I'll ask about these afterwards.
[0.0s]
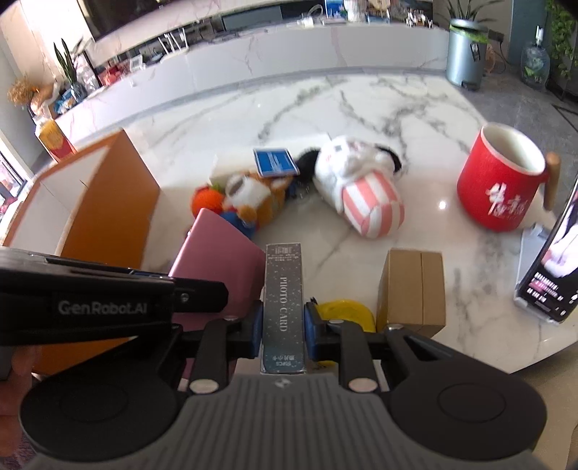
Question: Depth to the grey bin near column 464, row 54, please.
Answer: 101.2 cm

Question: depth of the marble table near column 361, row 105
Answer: 41.2 cm

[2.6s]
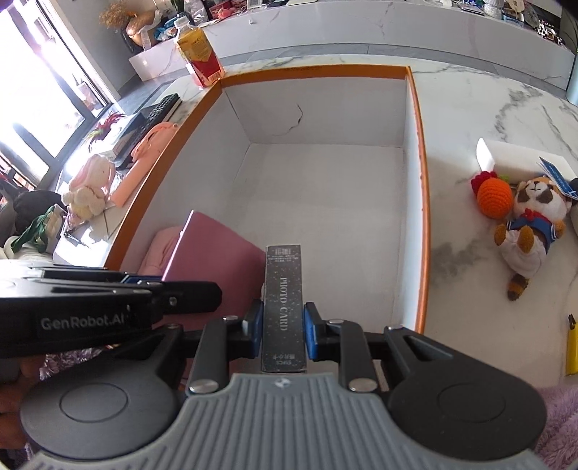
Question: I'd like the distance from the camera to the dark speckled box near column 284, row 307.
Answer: 13.7 cm

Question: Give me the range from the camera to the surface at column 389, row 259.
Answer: 24.2 cm

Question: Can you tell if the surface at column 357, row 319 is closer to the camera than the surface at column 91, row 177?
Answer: Yes

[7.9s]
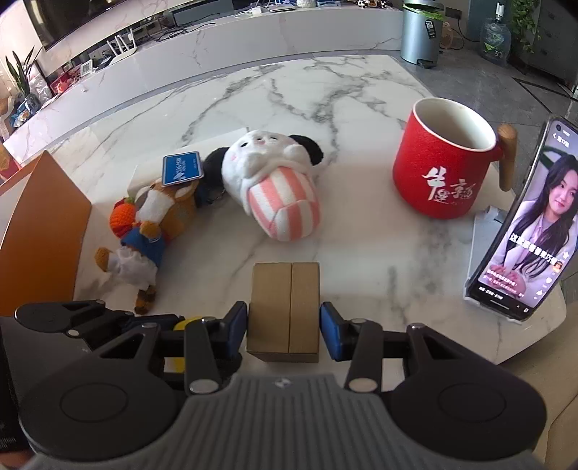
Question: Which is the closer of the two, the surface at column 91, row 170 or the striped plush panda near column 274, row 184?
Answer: The striped plush panda near column 274, row 184

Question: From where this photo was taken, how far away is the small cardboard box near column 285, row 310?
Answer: 13.9 cm

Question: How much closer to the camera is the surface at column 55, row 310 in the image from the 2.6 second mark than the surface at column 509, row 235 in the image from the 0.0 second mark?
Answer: 17.4 cm

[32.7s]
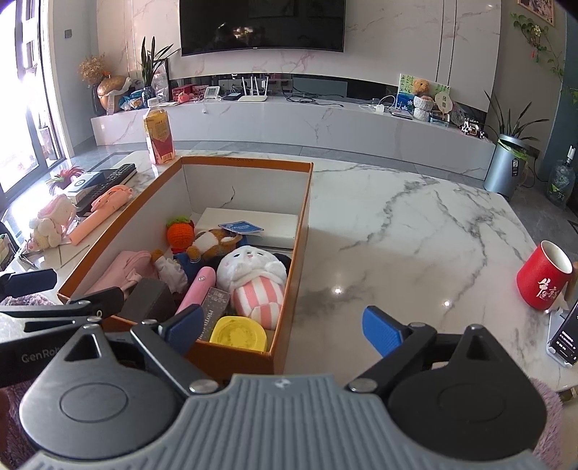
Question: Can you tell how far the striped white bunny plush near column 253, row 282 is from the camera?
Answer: 27.8 cm

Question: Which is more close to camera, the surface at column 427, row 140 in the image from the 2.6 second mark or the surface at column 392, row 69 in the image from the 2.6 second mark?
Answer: The surface at column 392, row 69 in the image from the 2.6 second mark

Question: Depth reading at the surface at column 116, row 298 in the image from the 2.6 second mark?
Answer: 8.3 cm

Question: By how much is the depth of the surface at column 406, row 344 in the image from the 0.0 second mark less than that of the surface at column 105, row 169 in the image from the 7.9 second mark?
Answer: 28.9 cm

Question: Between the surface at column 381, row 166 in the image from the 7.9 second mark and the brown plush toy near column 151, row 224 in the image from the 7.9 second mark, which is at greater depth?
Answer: The surface at column 381, row 166 in the image from the 7.9 second mark

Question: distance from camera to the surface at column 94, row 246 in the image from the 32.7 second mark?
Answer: 24.2 cm

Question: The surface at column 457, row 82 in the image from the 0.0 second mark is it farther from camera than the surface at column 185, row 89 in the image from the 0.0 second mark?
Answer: No

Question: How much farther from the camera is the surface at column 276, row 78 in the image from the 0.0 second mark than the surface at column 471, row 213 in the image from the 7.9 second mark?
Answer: 122.3 cm

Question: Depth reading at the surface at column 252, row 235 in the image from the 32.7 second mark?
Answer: 38.3 cm

